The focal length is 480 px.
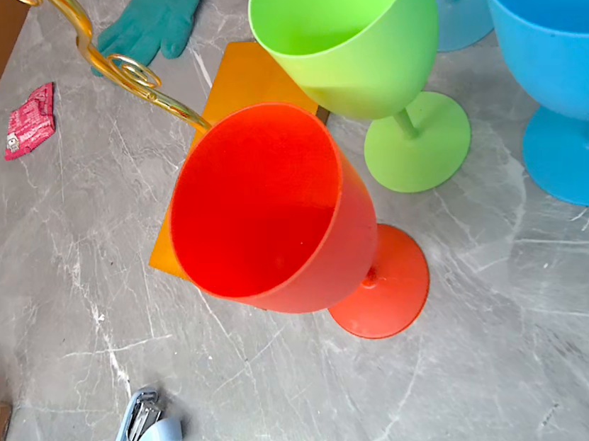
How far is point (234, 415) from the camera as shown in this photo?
35.6cm

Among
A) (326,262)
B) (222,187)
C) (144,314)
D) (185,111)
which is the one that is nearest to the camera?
(326,262)

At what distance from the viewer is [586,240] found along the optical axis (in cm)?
29.0

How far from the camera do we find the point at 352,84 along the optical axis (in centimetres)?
22.4

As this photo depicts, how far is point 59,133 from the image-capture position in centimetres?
57.3

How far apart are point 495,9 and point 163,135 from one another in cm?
37.1

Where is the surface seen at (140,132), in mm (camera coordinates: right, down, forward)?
(-169, -91, 501)

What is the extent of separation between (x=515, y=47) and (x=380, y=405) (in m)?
0.216

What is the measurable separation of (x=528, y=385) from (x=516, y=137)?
0.472ft

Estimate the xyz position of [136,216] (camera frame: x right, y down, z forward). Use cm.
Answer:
(-16.0, -0.5, 46.7)

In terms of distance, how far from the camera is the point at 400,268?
0.330m

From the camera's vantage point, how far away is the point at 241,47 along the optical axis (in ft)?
1.444

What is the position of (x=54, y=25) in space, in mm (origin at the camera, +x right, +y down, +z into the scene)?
(-355, -270, 662)

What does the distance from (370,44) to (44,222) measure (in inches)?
18.54

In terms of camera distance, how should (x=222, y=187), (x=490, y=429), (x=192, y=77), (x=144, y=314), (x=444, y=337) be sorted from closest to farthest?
(x=222, y=187)
(x=490, y=429)
(x=444, y=337)
(x=144, y=314)
(x=192, y=77)

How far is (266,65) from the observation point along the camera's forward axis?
1.368 ft

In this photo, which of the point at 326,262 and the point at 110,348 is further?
the point at 110,348

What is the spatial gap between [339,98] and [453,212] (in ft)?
0.438

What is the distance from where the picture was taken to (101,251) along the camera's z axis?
474 mm

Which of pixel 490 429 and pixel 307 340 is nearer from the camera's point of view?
pixel 490 429

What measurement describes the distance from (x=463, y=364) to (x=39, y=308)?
42.3 cm

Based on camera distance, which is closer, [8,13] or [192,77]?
[192,77]

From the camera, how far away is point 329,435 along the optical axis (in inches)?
12.69
